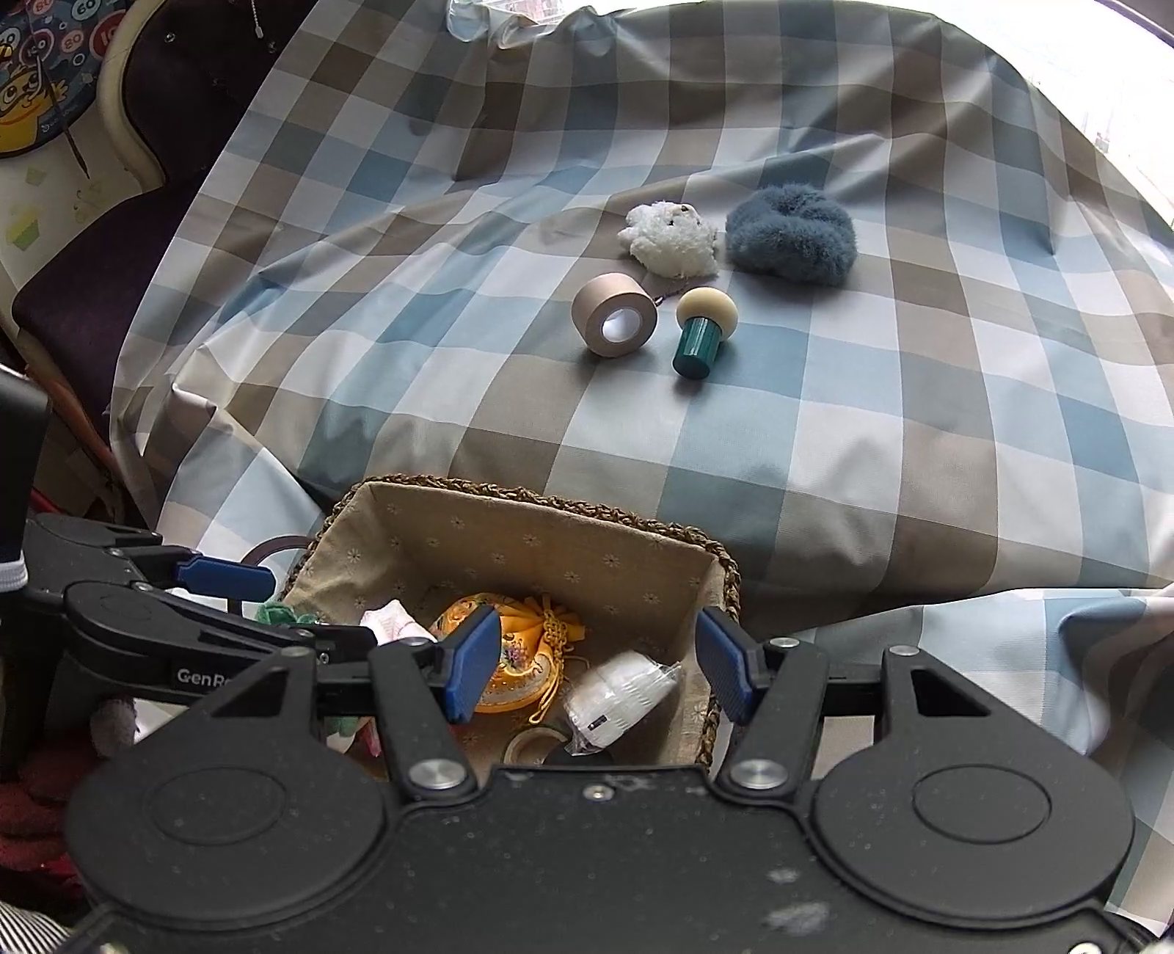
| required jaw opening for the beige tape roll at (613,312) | 46 millimeters. |
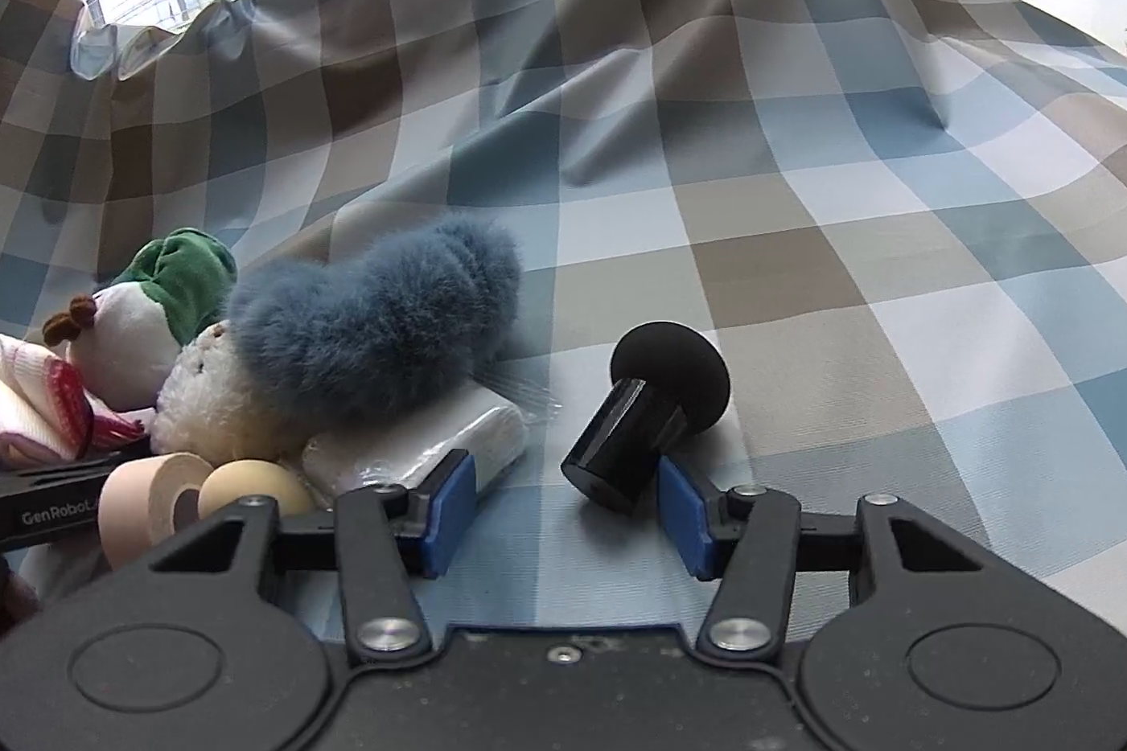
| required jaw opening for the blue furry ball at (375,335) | 49 millimeters. |
